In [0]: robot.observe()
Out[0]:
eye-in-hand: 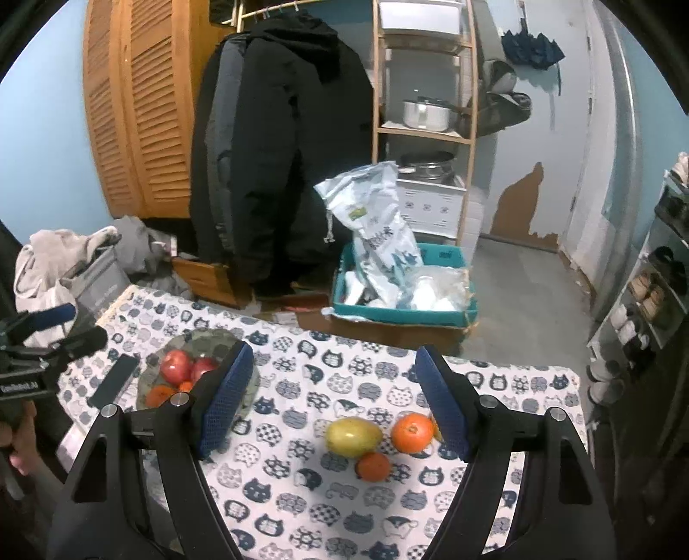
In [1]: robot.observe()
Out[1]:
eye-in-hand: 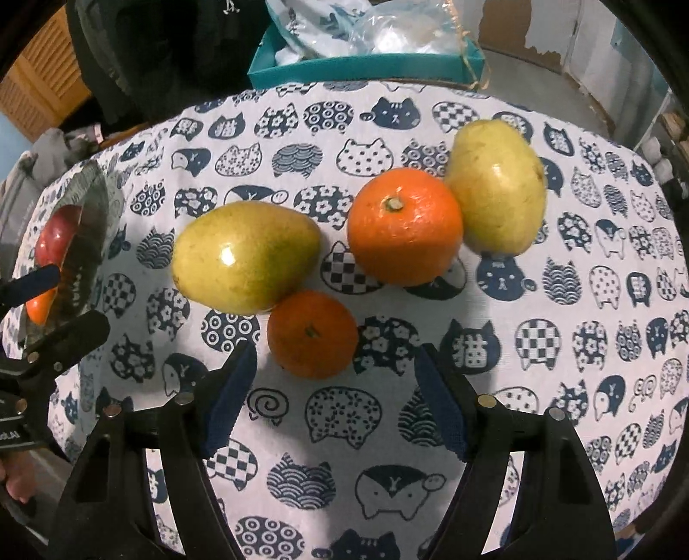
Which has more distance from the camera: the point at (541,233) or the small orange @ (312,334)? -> The point at (541,233)
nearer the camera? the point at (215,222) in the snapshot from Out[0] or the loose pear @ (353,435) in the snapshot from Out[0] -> The loose pear @ (353,435) in the snapshot from Out[0]
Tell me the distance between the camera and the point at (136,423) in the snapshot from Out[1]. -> 2.4 inches
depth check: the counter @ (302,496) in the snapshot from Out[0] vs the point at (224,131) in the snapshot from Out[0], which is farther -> The point at (224,131) in the snapshot from Out[0]
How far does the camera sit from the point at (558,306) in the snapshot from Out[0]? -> 39.7 inches
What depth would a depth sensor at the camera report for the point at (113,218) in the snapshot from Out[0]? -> 39.4 inches
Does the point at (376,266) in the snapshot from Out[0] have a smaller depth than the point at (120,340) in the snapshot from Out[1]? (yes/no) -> No
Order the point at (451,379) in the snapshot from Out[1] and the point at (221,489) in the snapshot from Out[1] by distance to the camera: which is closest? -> The point at (451,379) in the snapshot from Out[1]
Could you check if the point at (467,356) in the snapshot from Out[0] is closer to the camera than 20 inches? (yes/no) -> No
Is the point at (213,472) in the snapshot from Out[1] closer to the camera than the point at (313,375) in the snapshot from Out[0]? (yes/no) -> Yes
